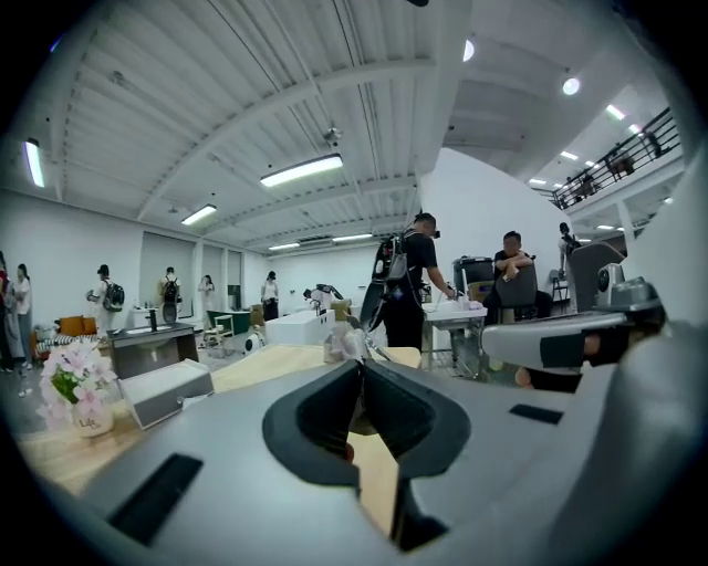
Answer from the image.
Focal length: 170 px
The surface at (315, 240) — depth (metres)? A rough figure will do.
4.7 metres
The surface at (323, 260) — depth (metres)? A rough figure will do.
5.0 metres
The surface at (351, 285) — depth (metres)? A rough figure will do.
5.0 metres
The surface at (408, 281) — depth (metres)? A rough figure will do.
1.3 metres
